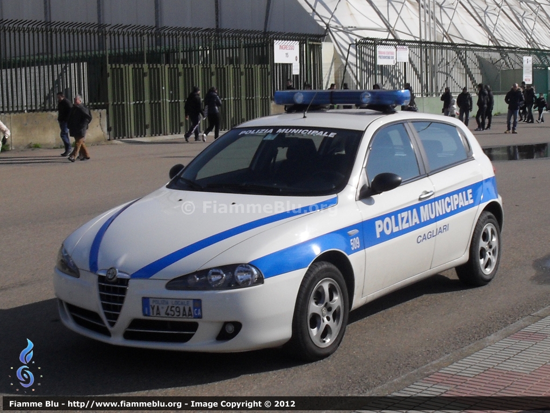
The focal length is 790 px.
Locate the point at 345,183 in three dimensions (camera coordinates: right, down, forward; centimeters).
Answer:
(49, -16, 548)

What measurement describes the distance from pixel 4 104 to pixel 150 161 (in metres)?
5.18

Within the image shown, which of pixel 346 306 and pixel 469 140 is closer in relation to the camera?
pixel 346 306

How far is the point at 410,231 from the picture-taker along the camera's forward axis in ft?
18.9

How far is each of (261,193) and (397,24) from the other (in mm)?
36632

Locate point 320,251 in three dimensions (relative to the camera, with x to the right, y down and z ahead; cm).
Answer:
(28, 28, 484)

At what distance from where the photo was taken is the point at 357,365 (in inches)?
191

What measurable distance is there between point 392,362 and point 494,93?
133 ft

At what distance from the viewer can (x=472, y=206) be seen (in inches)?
259

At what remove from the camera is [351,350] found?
5.13 metres

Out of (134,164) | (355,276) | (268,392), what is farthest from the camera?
(134,164)

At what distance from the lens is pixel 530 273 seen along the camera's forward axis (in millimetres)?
7238

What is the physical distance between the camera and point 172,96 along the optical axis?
26578 millimetres

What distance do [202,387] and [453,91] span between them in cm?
3740

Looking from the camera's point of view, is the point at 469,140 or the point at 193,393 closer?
the point at 193,393

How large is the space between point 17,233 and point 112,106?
1545 cm

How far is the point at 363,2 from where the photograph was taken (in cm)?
4006

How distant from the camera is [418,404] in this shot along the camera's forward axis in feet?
13.5

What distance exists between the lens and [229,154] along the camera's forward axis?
21.1ft

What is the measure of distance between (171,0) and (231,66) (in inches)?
491

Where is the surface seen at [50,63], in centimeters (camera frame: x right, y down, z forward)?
(-633, -402, 2214)

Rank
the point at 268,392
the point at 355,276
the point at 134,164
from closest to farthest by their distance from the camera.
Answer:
1. the point at 268,392
2. the point at 355,276
3. the point at 134,164

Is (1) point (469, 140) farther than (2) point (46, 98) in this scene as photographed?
No
